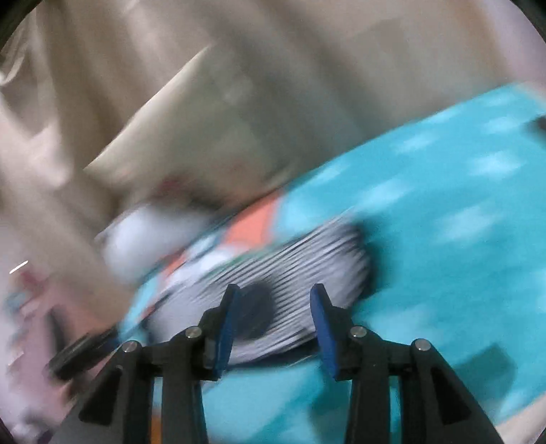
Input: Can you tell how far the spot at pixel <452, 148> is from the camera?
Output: Roughly 8.2 in
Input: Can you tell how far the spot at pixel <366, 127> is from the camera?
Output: Roughly 11.6 in
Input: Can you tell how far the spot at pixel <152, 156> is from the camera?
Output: Roughly 12.4 in
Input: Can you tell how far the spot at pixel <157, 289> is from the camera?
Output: Roughly 18.4 in
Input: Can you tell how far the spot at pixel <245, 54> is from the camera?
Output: Roughly 8.9 in
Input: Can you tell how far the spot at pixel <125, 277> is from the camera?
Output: Roughly 25.0 in
